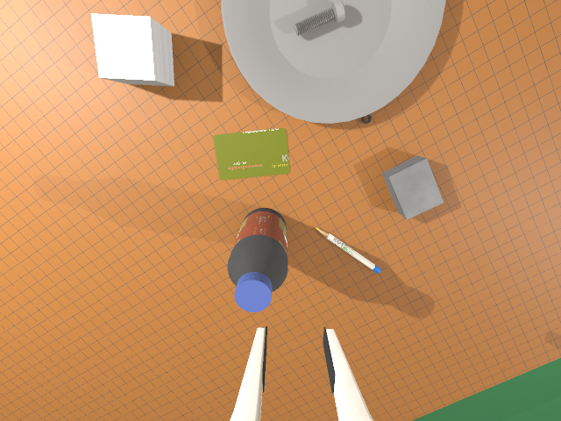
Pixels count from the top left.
- Please report the distance between the lens and the bottle located at (x=259, y=259). I need it in m.
= 0.256
- Does the gap between the lens and the block located at (x=413, y=187) exceed 0.25 meters? Yes or no?
= yes
- Is the card located at (x=252, y=153) more than 0.5 meters from where the picture was taken? Yes or no?
= no
- Estimate the true distance between the pencil located at (x=351, y=251) and the block located at (x=413, y=187). I need it in m.
= 0.109
- Determine the additional camera distance of the pencil located at (x=351, y=251) over the bolt located at (x=322, y=17). I need it in m.
= 0.088
- Length of the straight line joining the card located at (x=252, y=153) and the plate located at (x=330, y=53) in m?
= 0.139
- How far is the plate located at (x=330, y=53) from where the picture was taken in m?
= 0.314
